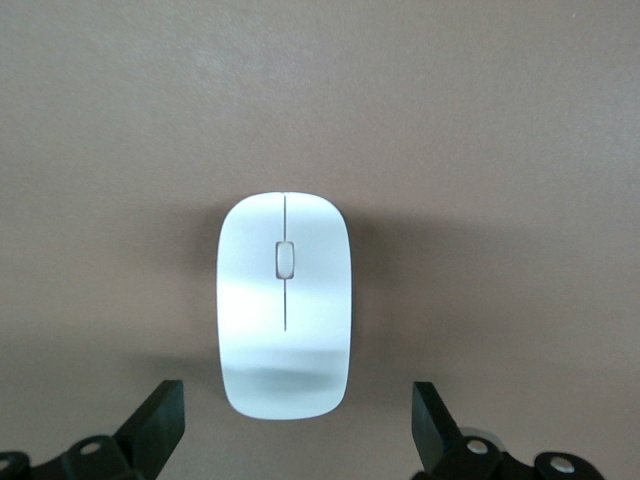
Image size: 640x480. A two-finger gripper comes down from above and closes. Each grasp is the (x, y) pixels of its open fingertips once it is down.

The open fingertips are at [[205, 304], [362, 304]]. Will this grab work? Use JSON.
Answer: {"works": true}

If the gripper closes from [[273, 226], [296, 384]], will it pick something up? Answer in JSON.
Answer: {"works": false, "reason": "too_narrow"}

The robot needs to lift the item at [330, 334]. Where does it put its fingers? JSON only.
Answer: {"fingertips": [[198, 311], [369, 307]]}

